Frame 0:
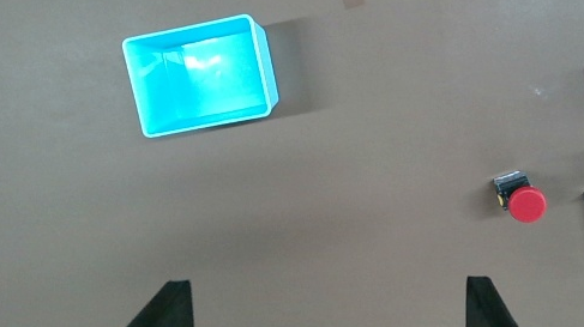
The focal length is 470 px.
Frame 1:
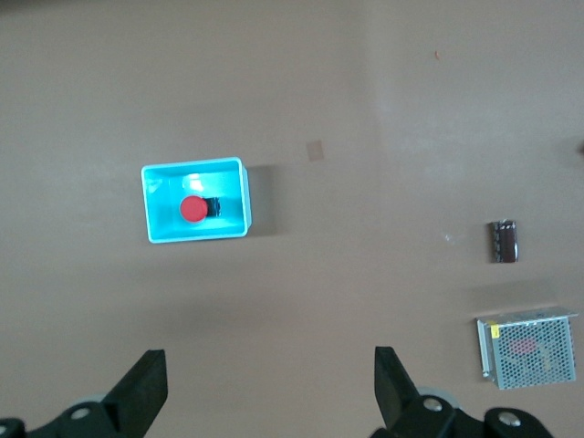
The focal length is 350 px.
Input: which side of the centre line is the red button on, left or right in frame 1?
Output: Left.
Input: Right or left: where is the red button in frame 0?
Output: Right.
